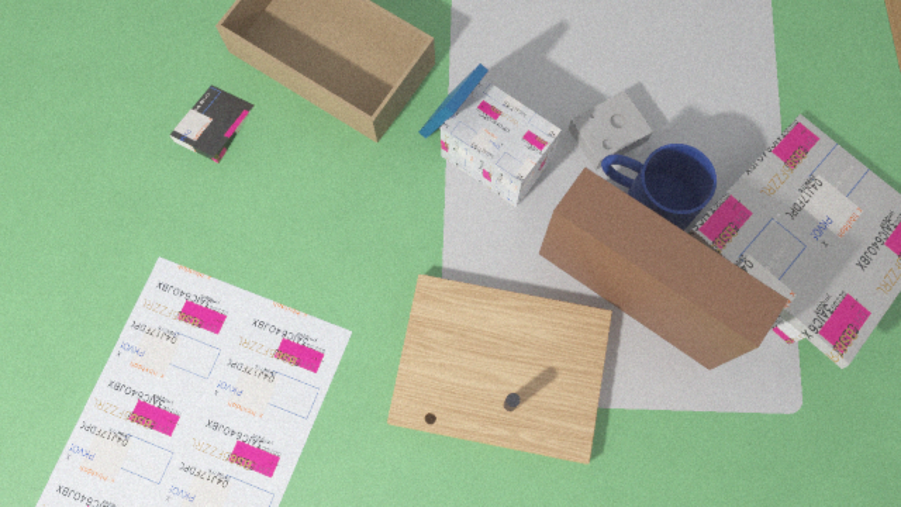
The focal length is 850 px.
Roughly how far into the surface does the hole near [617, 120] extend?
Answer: 0.005m
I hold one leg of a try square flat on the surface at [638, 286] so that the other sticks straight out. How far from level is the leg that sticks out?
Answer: 0°
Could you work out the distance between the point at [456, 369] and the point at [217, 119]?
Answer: 0.361m
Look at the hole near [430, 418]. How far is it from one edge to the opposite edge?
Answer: 0.011m
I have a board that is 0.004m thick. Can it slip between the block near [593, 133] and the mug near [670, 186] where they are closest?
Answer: yes
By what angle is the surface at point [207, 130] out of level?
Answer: 14°
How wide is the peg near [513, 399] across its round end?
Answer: 0.013m
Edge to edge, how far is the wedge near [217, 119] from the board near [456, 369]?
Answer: 0.242m
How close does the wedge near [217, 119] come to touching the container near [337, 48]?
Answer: 0.035m
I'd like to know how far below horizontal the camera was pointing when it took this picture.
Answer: 75°
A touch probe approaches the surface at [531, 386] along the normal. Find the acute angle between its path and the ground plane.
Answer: 90°
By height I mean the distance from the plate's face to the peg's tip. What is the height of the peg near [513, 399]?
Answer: 0.046m
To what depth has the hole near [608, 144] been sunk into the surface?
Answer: 0.005m
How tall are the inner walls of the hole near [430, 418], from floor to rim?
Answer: 0.017m
